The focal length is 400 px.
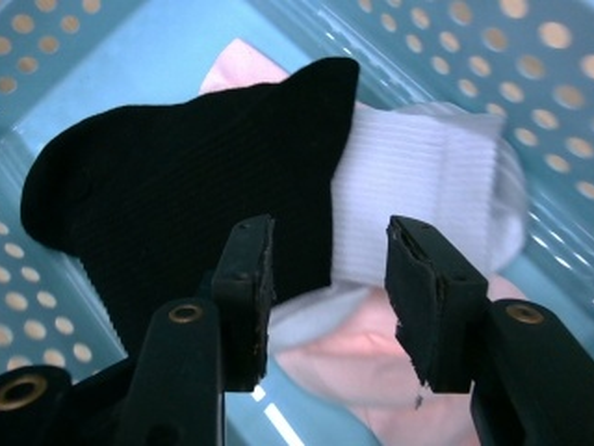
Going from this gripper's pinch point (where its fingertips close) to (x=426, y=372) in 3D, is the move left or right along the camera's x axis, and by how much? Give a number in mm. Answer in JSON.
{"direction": "right", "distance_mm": 17}

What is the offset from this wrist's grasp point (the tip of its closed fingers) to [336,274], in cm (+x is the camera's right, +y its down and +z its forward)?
(0.7, 1.3, 4.3)

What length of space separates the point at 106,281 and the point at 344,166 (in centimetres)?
10.9

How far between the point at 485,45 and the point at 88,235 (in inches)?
6.72

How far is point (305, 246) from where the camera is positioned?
15.6cm

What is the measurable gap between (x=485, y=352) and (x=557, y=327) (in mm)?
12

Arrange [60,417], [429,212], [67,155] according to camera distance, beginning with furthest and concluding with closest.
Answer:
[67,155]
[429,212]
[60,417]

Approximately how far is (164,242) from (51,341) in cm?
6.0

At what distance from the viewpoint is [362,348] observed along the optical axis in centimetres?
16.1

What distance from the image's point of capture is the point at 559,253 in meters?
0.17

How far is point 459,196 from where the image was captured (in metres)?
0.15

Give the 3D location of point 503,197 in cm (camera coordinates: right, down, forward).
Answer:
(8.0, -1.0, 15.6)

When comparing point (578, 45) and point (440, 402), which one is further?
point (440, 402)

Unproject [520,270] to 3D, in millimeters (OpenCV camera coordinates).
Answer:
(93, 20, 167)

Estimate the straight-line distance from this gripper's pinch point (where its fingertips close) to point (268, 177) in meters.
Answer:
0.06

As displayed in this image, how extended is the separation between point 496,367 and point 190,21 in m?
0.22

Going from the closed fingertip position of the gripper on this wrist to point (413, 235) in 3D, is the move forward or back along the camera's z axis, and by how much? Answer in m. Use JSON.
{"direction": "back", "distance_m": 0.019}

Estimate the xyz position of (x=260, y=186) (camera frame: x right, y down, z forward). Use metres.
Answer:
(-0.014, -0.015, 0.162)

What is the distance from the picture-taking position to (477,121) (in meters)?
0.15

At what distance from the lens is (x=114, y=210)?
17.1cm

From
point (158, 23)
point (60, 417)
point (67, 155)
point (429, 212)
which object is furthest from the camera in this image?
point (158, 23)

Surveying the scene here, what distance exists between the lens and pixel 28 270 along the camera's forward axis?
0.18 m

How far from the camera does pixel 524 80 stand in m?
0.14

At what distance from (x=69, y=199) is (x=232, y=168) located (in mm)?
93

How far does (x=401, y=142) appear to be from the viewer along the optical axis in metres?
0.16

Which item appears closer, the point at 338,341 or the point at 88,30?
the point at 338,341
